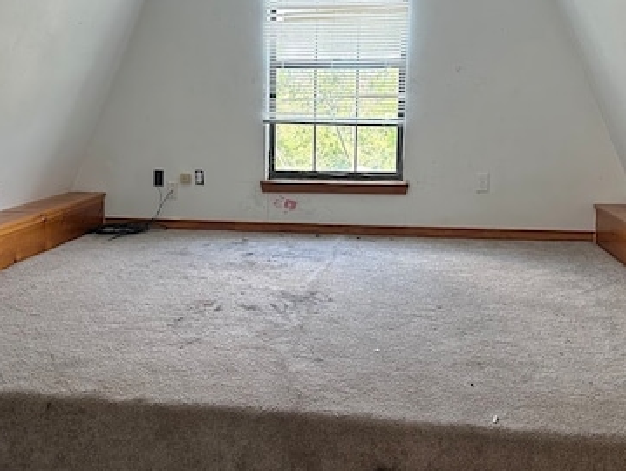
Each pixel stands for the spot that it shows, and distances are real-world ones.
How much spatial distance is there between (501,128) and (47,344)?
2987mm

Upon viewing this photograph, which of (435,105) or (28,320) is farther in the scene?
(435,105)

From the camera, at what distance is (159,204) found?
4720 millimetres

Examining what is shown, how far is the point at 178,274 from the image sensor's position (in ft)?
11.5

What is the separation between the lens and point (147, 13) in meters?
4.49

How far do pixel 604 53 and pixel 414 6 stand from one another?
1.13 m

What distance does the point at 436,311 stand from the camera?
9.77 ft

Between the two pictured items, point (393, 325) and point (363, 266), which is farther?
point (363, 266)

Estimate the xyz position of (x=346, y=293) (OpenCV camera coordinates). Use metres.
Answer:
(0.14, 0.25, 3.23)

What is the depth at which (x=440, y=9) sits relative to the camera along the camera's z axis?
431cm

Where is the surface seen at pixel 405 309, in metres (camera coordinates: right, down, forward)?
(0.37, 0.29, 2.99)

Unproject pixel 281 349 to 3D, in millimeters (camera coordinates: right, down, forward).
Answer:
(-106, 376, 2458)

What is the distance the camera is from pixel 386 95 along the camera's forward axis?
445 centimetres

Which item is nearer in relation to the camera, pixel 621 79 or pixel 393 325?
pixel 393 325

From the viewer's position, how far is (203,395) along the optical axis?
2.04 metres

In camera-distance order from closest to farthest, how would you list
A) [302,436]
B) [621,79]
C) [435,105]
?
[302,436] < [621,79] < [435,105]

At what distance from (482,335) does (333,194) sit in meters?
2.07

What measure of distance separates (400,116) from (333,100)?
0.41 m

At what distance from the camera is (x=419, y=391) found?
83.7 inches

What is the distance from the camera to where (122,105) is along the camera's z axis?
4.61 m

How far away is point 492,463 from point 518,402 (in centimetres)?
24

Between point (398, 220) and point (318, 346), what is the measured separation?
220cm

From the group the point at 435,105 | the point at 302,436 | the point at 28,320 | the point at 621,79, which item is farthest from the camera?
the point at 435,105
